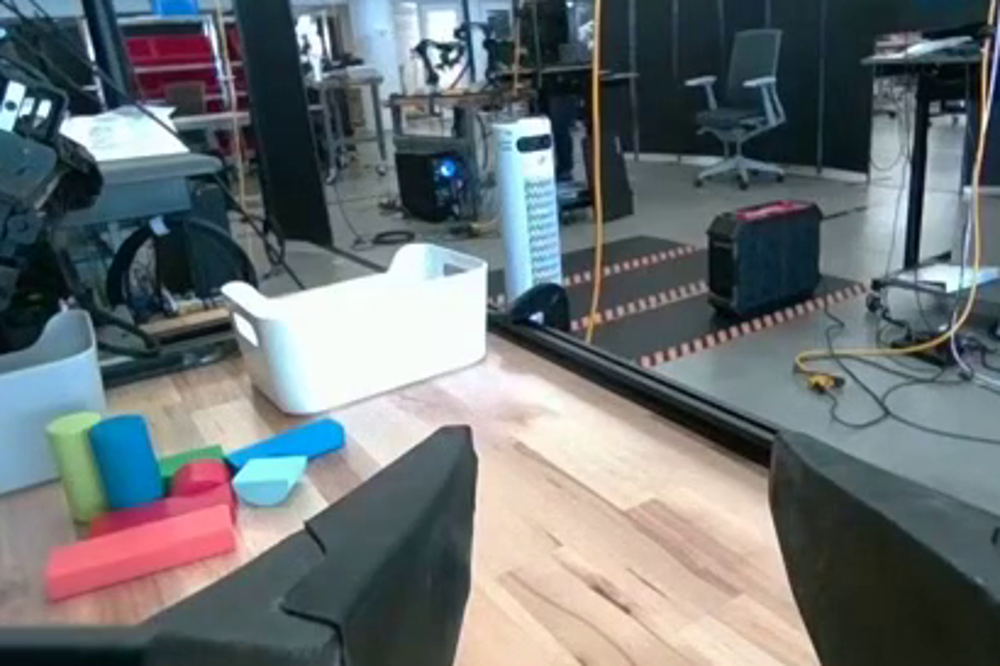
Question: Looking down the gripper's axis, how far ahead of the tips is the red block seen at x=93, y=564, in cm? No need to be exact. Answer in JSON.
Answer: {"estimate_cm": 24}

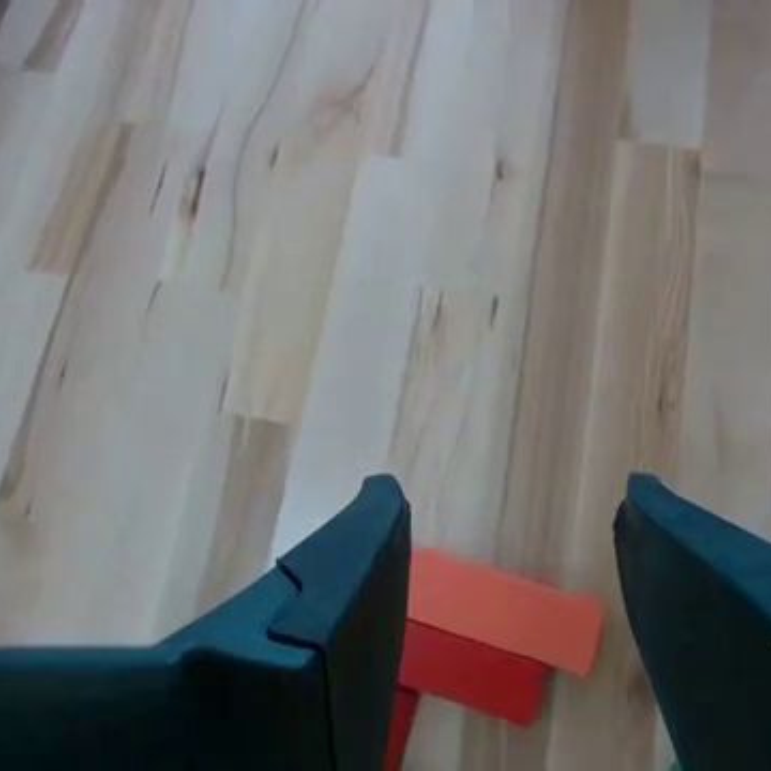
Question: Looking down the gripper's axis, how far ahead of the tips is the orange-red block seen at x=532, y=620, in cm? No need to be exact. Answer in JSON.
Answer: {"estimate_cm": 14}

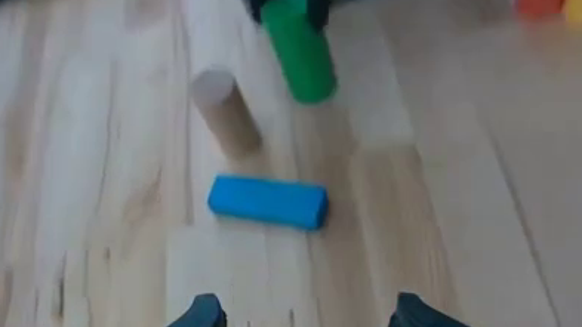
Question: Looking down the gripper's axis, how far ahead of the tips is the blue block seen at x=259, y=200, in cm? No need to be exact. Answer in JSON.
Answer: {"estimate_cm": 20}

